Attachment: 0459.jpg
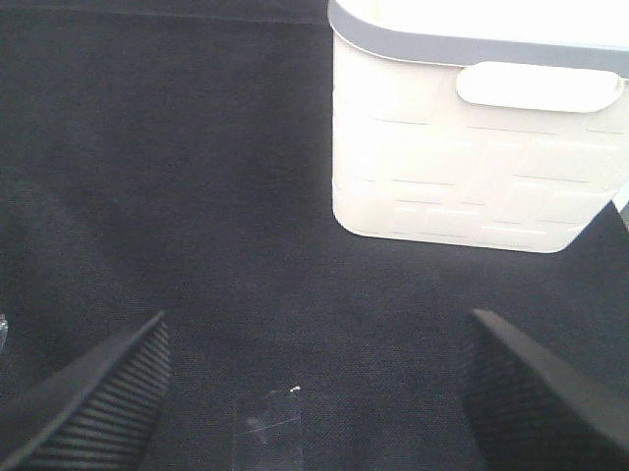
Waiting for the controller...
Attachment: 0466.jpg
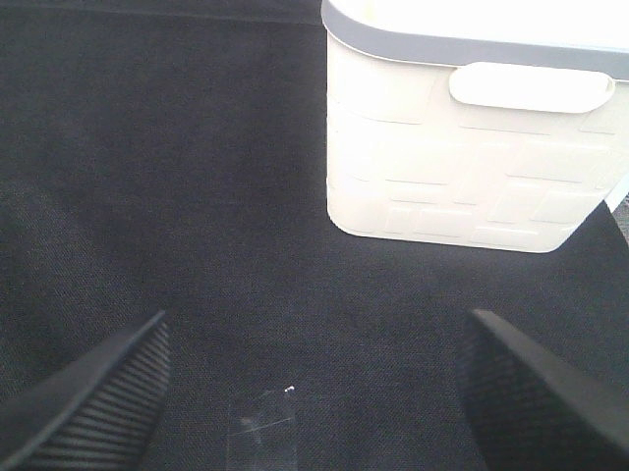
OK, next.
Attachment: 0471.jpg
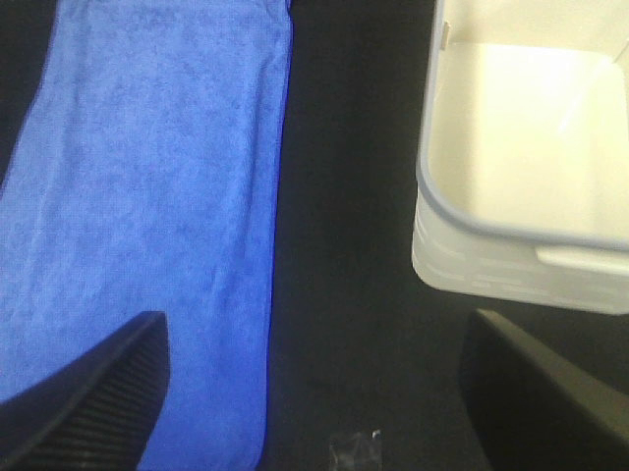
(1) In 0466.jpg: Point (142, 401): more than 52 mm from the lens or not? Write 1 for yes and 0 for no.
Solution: 1
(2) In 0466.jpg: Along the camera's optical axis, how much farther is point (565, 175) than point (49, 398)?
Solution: About 278 mm.
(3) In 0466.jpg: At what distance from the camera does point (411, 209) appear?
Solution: 408 mm from the camera.
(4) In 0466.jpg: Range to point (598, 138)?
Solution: Approximately 323 mm.
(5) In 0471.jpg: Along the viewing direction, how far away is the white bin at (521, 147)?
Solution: Around 544 mm.
